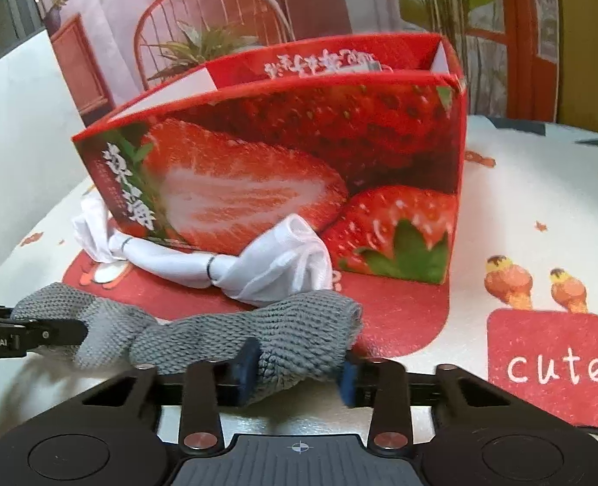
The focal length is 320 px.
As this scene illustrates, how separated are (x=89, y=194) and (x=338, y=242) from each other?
47.3cm

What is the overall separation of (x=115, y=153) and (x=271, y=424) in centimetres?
22.8

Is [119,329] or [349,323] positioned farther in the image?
[119,329]

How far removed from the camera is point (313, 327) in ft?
0.41

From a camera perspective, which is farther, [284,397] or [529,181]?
[529,181]

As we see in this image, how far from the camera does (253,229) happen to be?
0.22 m

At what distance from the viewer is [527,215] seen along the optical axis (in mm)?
224

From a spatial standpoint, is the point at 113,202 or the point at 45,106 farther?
the point at 45,106

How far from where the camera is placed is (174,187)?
225mm

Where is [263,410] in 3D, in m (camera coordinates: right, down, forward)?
(-0.019, 0.089, 0.155)

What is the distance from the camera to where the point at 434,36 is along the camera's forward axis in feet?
0.87

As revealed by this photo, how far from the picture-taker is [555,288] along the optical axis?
0.17 meters

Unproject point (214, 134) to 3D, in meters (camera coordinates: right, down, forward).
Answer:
(-0.049, -0.064, 0.179)

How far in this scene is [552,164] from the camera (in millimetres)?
275

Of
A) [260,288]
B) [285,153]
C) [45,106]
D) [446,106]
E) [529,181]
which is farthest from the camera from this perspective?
[45,106]

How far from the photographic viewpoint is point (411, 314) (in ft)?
0.60

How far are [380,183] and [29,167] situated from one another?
49.99 inches

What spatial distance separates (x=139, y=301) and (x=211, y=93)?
176mm

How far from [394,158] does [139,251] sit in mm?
226

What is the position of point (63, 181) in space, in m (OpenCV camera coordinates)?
(-0.898, -0.255, 0.984)

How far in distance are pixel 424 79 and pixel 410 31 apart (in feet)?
1.61

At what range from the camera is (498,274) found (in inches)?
7.45

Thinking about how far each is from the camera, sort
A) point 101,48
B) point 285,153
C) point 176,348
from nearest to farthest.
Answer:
point 176,348
point 285,153
point 101,48
